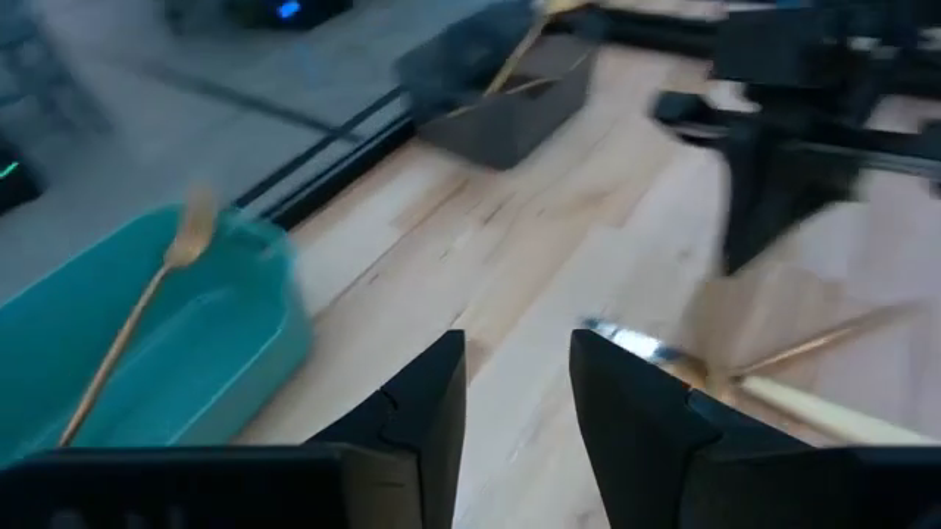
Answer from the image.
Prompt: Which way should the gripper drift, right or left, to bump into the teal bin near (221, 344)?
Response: left

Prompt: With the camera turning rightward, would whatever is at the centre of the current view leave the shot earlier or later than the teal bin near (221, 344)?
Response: later

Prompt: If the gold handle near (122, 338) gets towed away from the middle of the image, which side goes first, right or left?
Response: left

